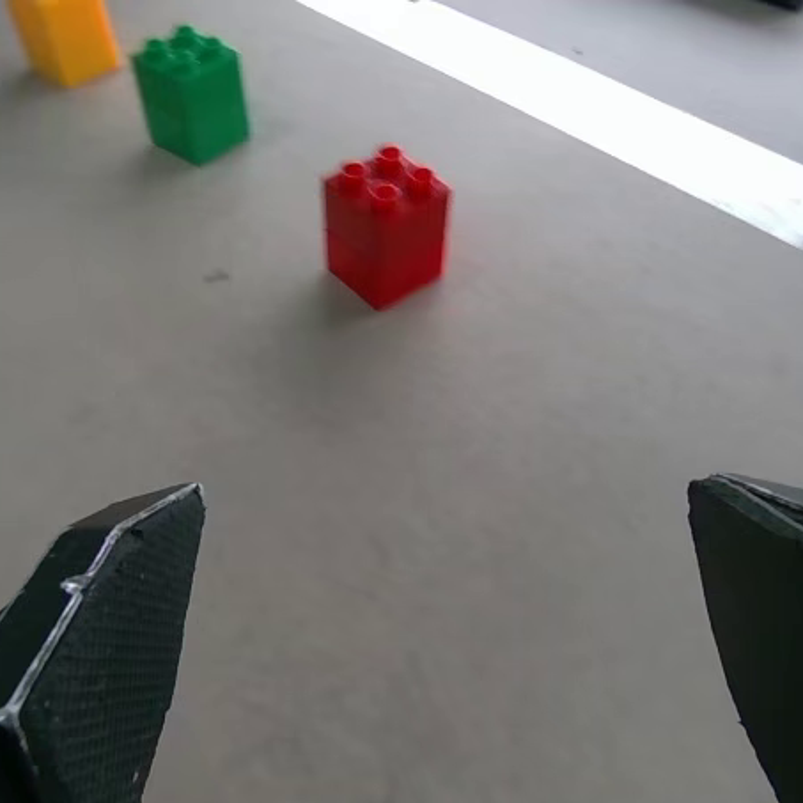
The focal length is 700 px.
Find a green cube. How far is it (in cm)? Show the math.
Position in the image: (188, 75)
Edge pixels: (144, 105), (239, 83)
Span in pixels = √((239 − 144)² + (105 − 83)²) = 98 px
Physical span ≈ 3.8 cm
Depth = focal length × physical span ÷ span in pixels = 700 × 3.8 ÷ 98 = 27.1 cm
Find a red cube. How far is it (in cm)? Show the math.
Position in the image: (385, 202)
Edge pixels: (387, 146), (387, 305)
Span in pixels = 305 − 146 = 159 px
Physical span ≈ 5.0 cm
Depth = focal length × physical span ÷ span in pixels = 700 × 5.0 ÷ 159 = 22.0 cm
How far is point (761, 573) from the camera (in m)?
0.08
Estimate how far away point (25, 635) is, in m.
0.06
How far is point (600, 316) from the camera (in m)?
0.23
